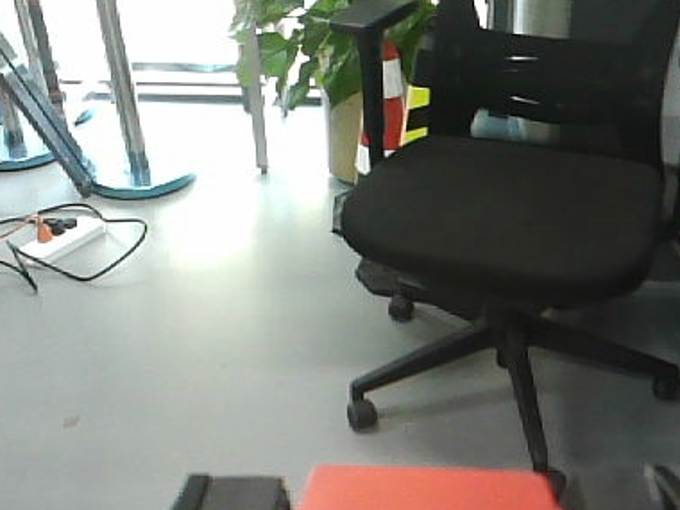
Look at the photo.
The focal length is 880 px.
[request] What is the Euclidean distance between the spot at (544, 373) and the grey floor @ (113, 410), in m? Tell me briefly.
[reply] 0.82 meters or so.
[request] What is the Euclidean distance between the spot at (104, 138) and the spot at (110, 158), in m? Tell me briefly.
[reply] 0.16 meters or so.
[request] What is the Euclidean distance between the spot at (623, 101) and the spot at (283, 31), in m? Tell me briefly.
[reply] 1.19 meters or so.
[request] What is the Euclidean distance between the spot at (6, 222) and the spot at (213, 263), in m? Tell me briefly.
[reply] 0.60 meters or so.
